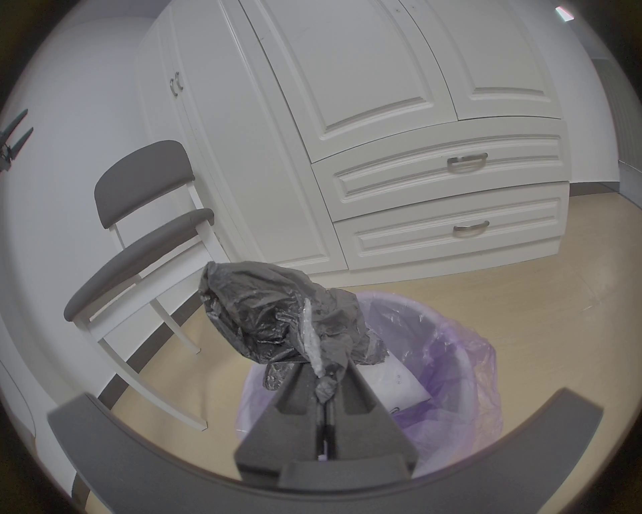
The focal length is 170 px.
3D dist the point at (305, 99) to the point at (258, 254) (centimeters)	58.0
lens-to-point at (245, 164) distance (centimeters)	50.7
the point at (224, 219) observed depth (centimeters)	66.8
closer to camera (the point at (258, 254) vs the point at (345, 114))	point at (345, 114)
